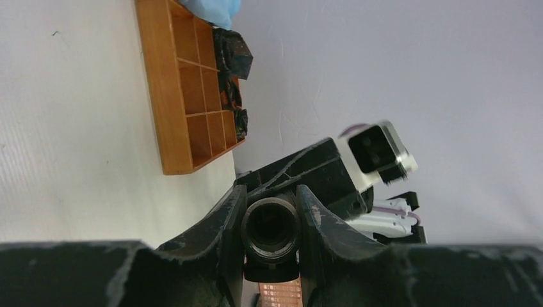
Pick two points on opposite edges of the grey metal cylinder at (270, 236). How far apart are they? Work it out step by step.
True span ~ 2.7 cm
Opposite edges: (270, 197), (270, 263)
Span in pixels = 263 - 197 = 66 px
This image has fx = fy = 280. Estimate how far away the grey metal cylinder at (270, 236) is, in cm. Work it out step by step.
Depth = focal length * true span / span in pixels = 280 * 2.7 / 66 = 11.5 cm
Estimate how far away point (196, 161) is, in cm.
46.4
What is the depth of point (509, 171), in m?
0.798
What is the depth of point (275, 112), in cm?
83.6
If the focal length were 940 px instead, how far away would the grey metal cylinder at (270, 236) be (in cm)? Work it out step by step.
Depth = focal length * true span / span in pixels = 940 * 2.7 / 66 = 38.5 cm
